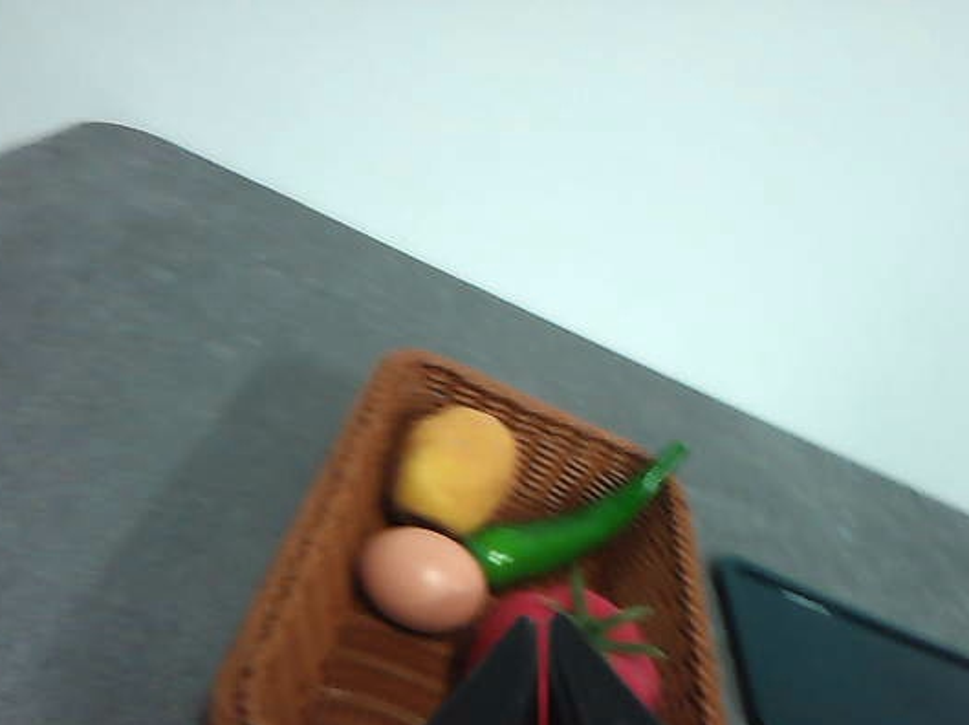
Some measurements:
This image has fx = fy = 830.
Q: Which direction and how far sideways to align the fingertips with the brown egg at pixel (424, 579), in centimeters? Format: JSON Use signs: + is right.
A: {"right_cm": -5.2}
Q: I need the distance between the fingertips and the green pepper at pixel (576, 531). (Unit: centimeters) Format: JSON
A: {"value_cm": 32.6}
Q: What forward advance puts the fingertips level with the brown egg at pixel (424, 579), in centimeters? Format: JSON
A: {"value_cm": 21.0}
